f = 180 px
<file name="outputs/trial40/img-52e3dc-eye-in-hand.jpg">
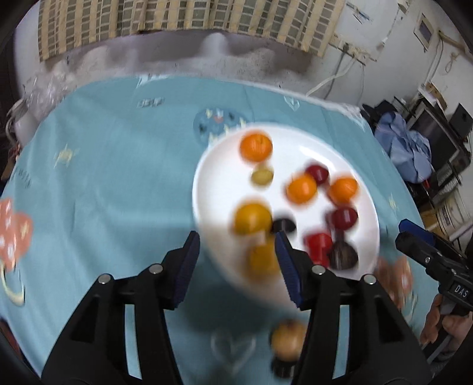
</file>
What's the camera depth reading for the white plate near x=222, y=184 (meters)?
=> ~0.214 meters.
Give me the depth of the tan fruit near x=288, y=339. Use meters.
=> ~0.113 meters.
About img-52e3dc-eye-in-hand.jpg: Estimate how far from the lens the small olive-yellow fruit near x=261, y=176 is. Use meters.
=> ~0.219 meters.
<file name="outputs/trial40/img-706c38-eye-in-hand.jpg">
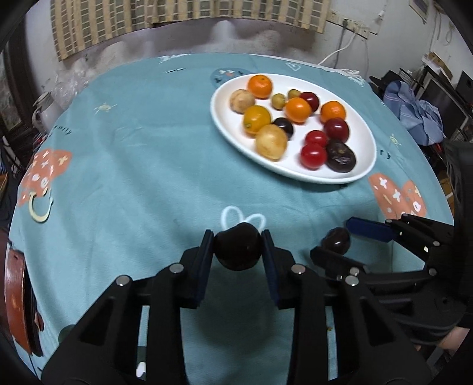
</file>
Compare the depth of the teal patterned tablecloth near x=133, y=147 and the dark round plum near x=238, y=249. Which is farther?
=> The teal patterned tablecloth.
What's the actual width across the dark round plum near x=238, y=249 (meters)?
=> ~0.031 meters.
